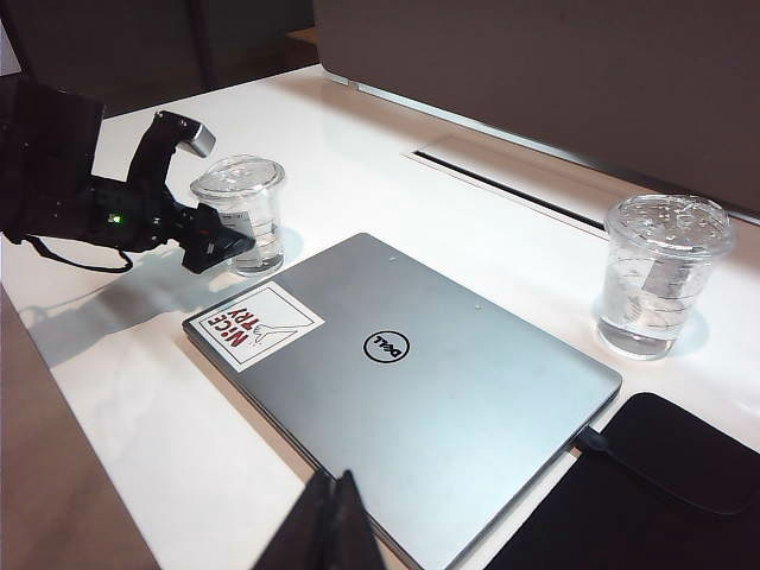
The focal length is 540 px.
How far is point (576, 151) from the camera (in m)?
0.787
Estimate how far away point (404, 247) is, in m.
0.632
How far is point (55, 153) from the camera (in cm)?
40.0
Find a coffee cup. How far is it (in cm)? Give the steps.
Pixel: (242, 215)
Opposite edges: (225, 159), (282, 259)
Apparent span = sqrt((282 - 225)^2 + (259 - 159)^2) = 115 px
Actual span ≈ 12.1 cm
Distance from the camera = focal length * actual span / apparent span = 540 * 12.1 / 115 = 56.8 cm
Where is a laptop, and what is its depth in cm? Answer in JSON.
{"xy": [451, 392], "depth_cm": 42.8}
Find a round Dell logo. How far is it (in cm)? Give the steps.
Pixel: (380, 347)
Opposite edges: (363, 347), (409, 347)
Apparent span = 409 - 363 = 46 px
Actual span ≈ 3.9 cm
Distance from the camera = focal length * actual span / apparent span = 540 * 3.9 / 46 = 45.8 cm
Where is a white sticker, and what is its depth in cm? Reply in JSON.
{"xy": [252, 324], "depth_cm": 49.9}
